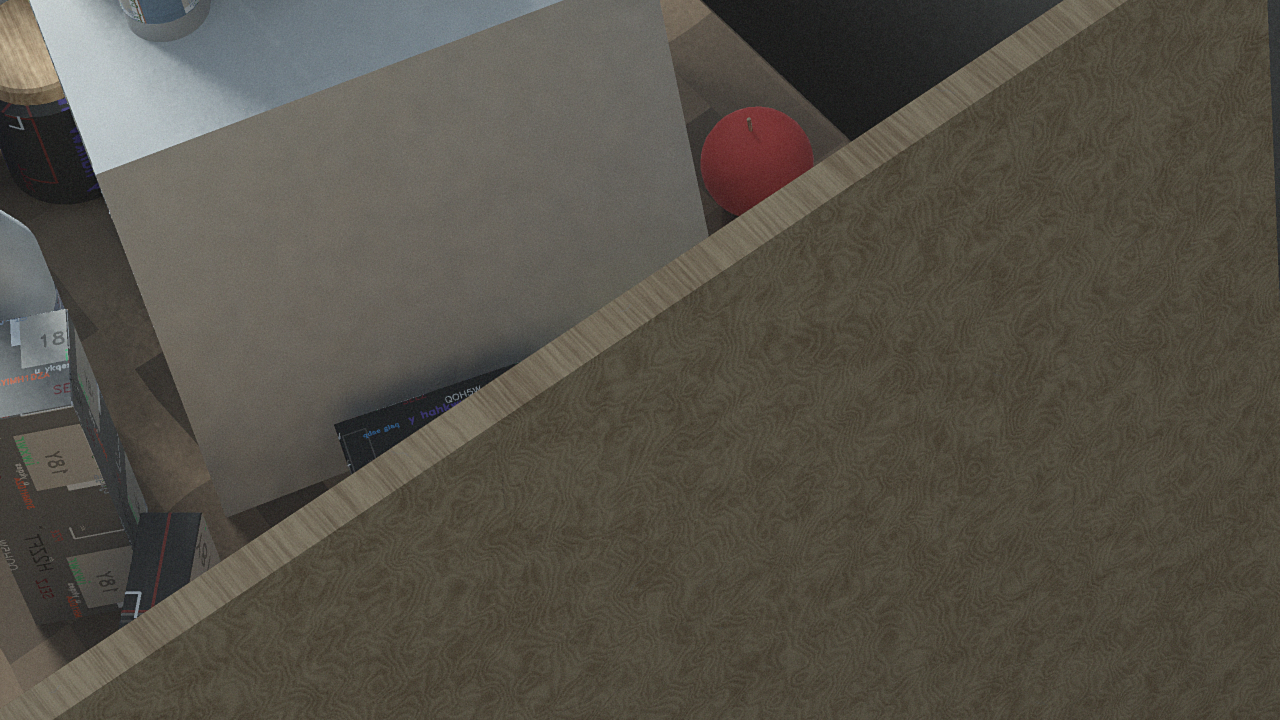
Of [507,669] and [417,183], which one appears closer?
[507,669]

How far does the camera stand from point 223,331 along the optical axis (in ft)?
8.038

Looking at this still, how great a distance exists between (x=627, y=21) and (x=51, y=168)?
0.481 m

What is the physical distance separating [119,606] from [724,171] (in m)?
0.437

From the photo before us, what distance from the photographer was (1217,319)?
2270mm

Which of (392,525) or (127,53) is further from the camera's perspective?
(127,53)

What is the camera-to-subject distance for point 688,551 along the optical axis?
82.79 inches

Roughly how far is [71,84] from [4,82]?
0.302m

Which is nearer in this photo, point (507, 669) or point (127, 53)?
point (507, 669)

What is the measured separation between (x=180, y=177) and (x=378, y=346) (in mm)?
208

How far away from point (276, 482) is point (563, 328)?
0.190 m

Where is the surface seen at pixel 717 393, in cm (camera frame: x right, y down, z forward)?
(3.6, 1.5, 203.3)

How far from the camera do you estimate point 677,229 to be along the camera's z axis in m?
2.523

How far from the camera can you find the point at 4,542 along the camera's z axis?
2479 mm

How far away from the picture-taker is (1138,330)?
2229 mm

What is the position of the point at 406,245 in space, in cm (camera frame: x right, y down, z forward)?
(-12.9, -6.3, 245.0)

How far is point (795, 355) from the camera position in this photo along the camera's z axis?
205.3cm

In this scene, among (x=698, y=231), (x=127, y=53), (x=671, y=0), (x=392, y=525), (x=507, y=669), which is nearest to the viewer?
(x=392, y=525)

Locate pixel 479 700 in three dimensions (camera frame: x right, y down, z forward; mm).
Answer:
(-75, 160, 2074)

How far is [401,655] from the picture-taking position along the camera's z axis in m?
2.011

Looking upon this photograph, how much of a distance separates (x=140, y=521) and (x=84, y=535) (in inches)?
1.50

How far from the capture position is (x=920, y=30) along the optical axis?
10.908 ft

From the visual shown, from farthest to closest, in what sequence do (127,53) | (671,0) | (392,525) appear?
1. (671,0)
2. (127,53)
3. (392,525)
